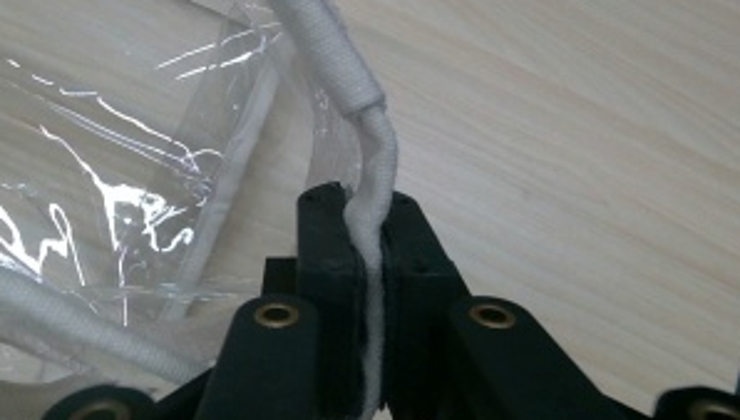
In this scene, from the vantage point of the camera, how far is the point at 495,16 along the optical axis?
1.032 feet

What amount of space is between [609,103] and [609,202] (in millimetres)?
58

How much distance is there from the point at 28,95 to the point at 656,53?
345 millimetres

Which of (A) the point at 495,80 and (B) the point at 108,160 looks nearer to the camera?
(B) the point at 108,160

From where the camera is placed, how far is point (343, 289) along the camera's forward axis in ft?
0.257

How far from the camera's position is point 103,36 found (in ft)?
0.879

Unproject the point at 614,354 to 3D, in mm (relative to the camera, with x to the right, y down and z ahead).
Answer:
(117, 70, 279)

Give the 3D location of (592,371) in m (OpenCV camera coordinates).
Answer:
(0.105, 0.077, 0.275)

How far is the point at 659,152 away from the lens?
311mm

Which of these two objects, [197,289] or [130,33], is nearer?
[197,289]

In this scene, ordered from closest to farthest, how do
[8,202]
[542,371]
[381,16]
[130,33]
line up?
[542,371], [8,202], [130,33], [381,16]

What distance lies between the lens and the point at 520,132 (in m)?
0.299

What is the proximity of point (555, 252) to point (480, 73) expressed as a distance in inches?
4.07

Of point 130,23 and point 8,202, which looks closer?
point 8,202

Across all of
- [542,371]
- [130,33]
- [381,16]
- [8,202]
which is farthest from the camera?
[381,16]

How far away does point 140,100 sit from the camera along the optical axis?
26.4 centimetres

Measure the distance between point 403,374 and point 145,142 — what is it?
8.69 inches

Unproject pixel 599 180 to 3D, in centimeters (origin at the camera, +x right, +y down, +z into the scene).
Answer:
(12.0, -1.6, 30.0)

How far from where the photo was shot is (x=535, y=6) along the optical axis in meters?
0.321

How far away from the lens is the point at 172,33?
275 millimetres

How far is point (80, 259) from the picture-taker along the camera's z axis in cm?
24.1

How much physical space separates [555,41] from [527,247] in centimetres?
12.2

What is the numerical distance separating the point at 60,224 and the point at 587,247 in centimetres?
26.2
